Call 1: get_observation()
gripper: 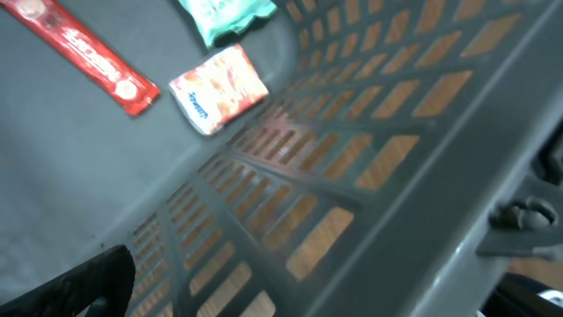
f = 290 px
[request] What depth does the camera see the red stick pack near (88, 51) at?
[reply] Depth: 9.4 inches.
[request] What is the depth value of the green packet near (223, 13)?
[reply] I'd estimate 10.5 inches.
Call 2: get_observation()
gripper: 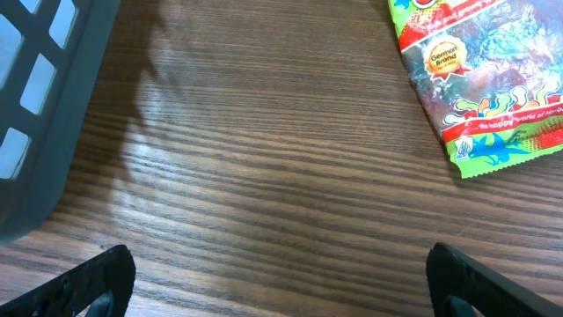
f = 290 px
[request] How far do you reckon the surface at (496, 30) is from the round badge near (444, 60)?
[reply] Straight line: 1.2 inches.
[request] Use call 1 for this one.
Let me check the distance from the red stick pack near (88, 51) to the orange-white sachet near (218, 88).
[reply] Just about 4.4 inches.
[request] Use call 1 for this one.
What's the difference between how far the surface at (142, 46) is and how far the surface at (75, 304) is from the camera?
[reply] The surface at (142, 46) sits 7.5 inches further back.
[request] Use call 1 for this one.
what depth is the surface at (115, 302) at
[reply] That's 3.3 inches.
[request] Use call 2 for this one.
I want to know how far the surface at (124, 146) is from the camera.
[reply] It's 7.0 inches away.
